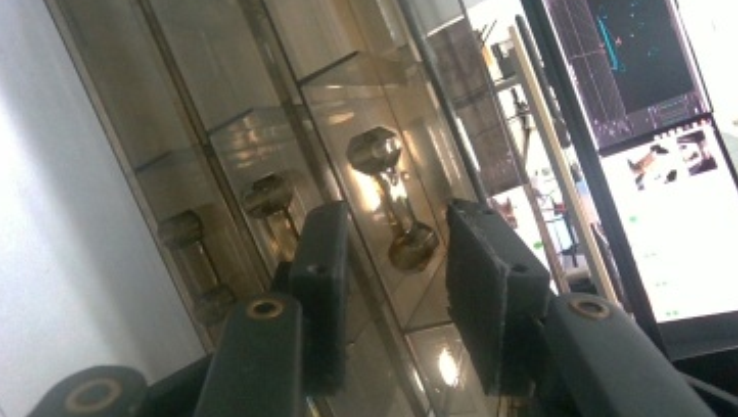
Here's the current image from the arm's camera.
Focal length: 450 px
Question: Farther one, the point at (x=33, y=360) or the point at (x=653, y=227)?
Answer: the point at (x=653, y=227)

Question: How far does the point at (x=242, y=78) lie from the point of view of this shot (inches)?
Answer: 4.7 inches

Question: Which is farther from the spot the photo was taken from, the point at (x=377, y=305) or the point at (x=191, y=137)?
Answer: the point at (x=191, y=137)

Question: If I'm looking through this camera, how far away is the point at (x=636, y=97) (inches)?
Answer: 60.3 inches

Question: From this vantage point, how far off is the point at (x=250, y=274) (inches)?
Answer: 5.2 inches

